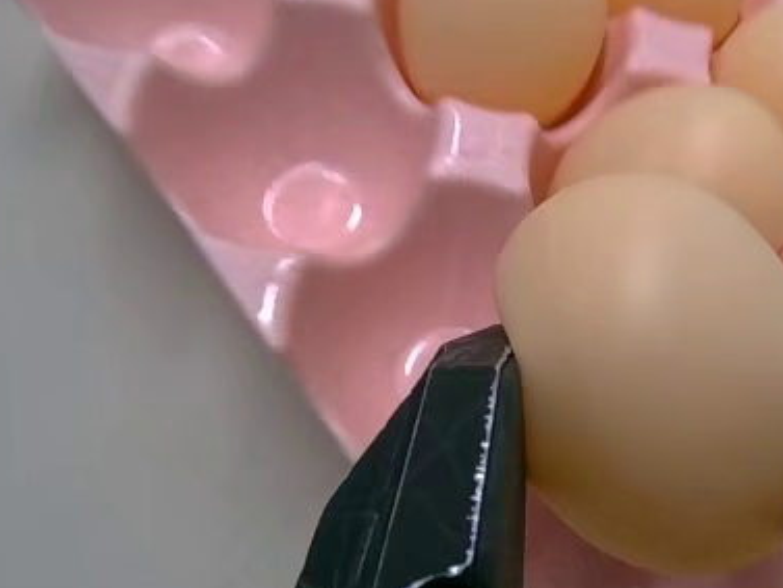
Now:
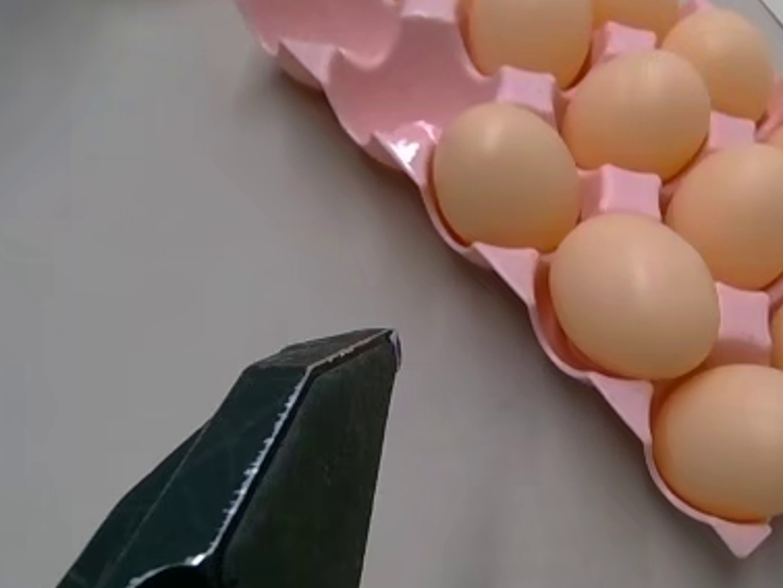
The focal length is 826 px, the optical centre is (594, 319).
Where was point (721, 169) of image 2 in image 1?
out of view
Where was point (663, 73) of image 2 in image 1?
[723, 137]
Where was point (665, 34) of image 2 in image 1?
[727, 33]
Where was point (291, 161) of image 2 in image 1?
[99, 232]
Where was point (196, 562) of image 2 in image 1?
on the gripper
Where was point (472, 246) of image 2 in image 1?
hidden
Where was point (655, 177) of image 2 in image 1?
hidden
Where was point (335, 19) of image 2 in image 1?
out of view
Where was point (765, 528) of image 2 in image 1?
out of view
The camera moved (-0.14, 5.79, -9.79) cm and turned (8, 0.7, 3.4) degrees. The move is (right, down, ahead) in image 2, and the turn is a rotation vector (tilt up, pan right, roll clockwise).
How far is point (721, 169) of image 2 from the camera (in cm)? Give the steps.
Match in image 1: out of view, so can't triangulate
Depth ≈ 23.0 cm
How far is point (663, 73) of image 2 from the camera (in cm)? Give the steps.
Match in image 1: (723, 137)
Lens distortion: small
Corrected for the turn = (723, 137) rotated by (-8, -0.7, -3.4) degrees = (703, 248)
Parallax in y = 248 − 73 = 175 px
Pixels from centre = 248 − 319 = -71 px
Depth = (focal length × move down − pixels from centre × move ahead) / parallax = (826 × 5.79 − (-71) × (-9.79)) / 175 = (4782.54 − 695.09) / 175 = 4087.45 / 175 = 23.4 cm
